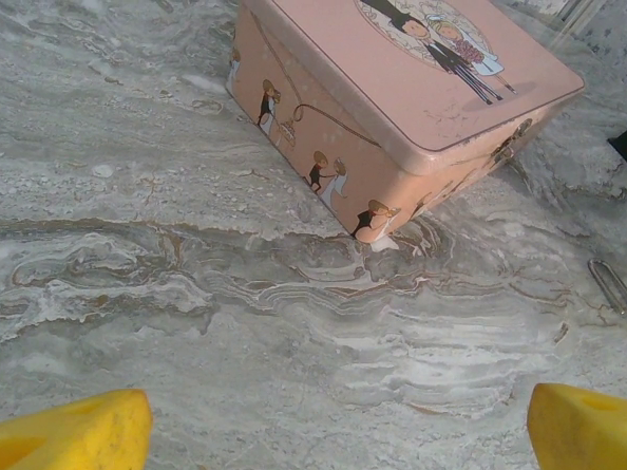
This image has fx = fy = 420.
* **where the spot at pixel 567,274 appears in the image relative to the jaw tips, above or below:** Above.
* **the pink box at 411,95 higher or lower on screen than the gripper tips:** Higher.
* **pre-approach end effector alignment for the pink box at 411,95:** Right by 4.3 cm, up by 5.0 cm.
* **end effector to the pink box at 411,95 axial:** 17.5 cm.
